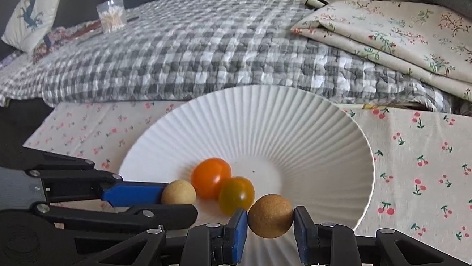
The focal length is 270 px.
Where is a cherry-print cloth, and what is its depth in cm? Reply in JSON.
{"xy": [451, 173], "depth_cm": 21.9}
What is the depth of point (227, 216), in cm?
21.0
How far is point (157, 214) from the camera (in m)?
0.153
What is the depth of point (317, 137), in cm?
24.3
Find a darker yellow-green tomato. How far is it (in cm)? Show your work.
Location: (237, 193)
Endpoints: (218, 201), (254, 188)
Size in the image = √((254 − 218)² + (201 − 188)²) = 38 px
True size ≈ 3.1 cm
Depth = focal length × true size ÷ size in the image = 270 × 3.1 ÷ 38 = 22.0 cm
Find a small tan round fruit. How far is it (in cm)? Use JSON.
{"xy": [179, 192], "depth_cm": 18.4}
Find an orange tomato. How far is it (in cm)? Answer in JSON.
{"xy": [212, 173], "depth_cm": 22.1}
